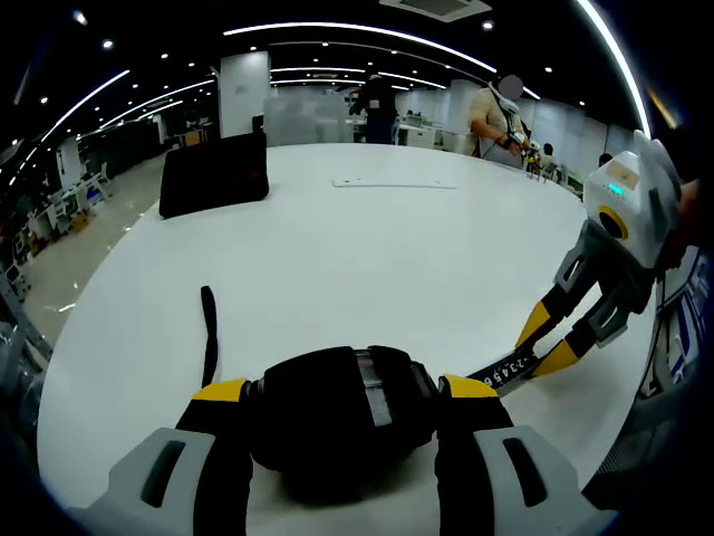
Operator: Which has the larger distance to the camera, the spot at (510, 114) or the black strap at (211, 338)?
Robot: The spot at (510, 114)
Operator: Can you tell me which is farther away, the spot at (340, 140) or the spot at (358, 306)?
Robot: The spot at (340, 140)
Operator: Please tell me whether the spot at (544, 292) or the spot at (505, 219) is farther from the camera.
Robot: The spot at (505, 219)
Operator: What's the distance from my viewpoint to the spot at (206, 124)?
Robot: 3389 mm
